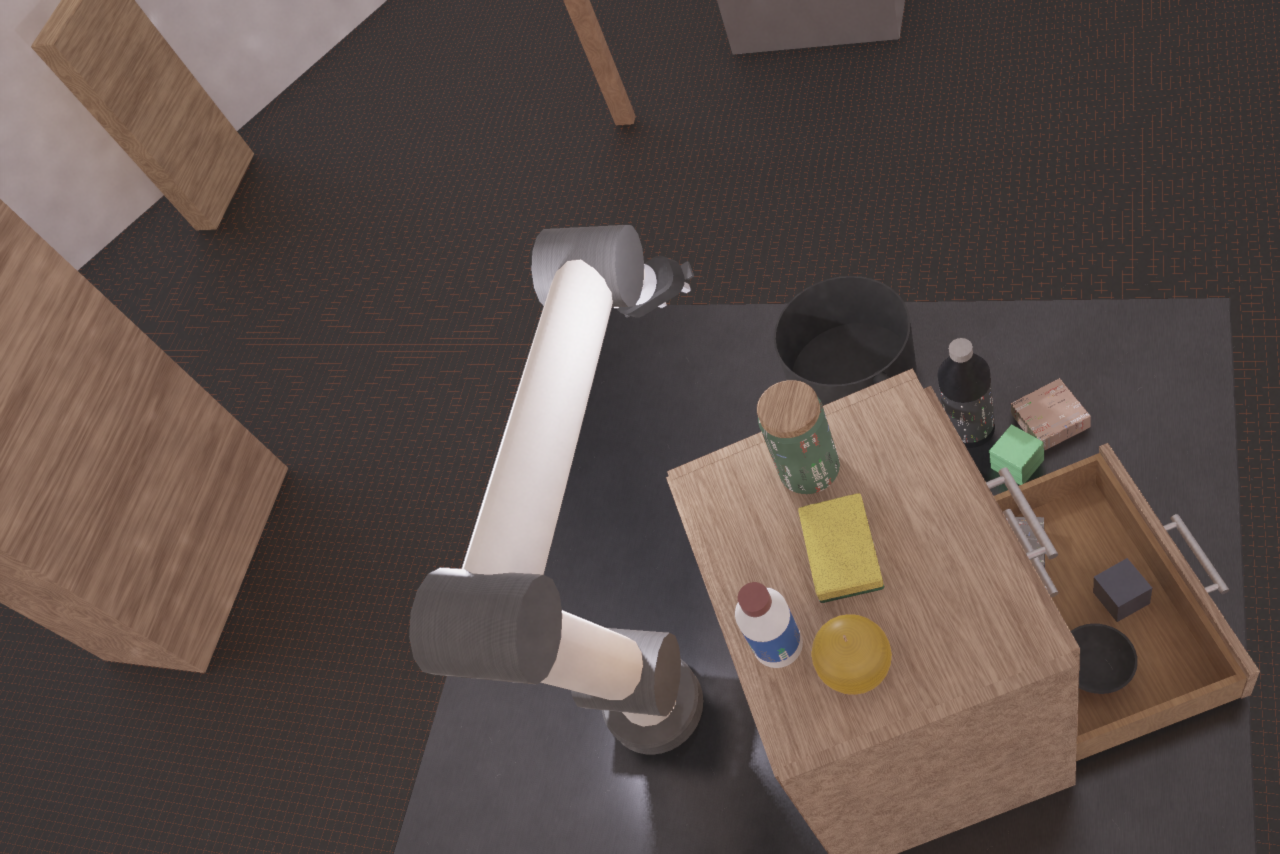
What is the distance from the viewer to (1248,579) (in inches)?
94.34

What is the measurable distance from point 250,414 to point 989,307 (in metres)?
2.420

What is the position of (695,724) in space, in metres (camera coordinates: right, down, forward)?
(0.074, 0.399, 1.566)

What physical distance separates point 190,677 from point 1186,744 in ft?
8.155

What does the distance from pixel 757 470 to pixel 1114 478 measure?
52.6 centimetres

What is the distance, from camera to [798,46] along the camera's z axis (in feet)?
11.942

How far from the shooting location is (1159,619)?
145.6 centimetres

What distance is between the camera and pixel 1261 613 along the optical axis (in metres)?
2.354

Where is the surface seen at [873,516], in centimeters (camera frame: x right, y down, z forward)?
(24.4, 9.4, 122.2)

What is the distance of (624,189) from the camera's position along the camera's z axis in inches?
139.58

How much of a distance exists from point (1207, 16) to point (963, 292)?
1116mm

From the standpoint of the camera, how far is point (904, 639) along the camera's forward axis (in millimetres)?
1142

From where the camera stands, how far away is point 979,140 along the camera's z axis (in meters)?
3.235

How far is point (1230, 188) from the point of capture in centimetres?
291.1

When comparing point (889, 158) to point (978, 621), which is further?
point (889, 158)

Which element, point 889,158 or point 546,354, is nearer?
point 546,354

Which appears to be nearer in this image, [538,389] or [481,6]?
[538,389]
